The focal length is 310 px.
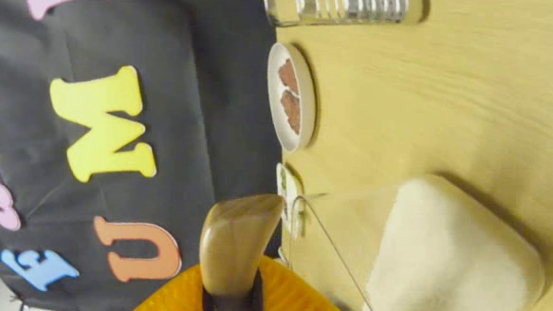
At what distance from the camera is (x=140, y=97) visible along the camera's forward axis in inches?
29.12

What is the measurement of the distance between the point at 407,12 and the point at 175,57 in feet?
2.13

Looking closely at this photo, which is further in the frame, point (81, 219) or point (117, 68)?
point (81, 219)

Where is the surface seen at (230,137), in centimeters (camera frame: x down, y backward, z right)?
(-5.7, -82.4, -12.7)

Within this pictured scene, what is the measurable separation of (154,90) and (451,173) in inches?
28.79

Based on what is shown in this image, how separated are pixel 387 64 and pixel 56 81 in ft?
2.77

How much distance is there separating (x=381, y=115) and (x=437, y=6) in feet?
0.54

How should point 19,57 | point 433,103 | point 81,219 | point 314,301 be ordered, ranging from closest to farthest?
point 314,301
point 433,103
point 19,57
point 81,219

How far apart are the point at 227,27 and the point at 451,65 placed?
2.076 ft

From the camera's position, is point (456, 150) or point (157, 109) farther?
point (157, 109)

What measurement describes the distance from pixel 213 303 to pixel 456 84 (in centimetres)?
23.1

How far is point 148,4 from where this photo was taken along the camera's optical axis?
62.4 cm

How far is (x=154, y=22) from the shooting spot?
653mm

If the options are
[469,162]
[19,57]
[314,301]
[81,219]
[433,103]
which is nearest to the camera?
[314,301]

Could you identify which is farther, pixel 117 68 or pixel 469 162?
pixel 117 68

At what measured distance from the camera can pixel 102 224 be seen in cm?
86.1

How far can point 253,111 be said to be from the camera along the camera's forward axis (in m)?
0.81

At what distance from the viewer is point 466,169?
209 millimetres

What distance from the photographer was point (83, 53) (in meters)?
0.65

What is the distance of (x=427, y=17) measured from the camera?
0.680 feet

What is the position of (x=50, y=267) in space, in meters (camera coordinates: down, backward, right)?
(0.530, -0.868, -0.856)

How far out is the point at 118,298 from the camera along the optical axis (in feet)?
3.11

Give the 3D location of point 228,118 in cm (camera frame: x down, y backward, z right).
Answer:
(-11.4, -80.3, -12.9)
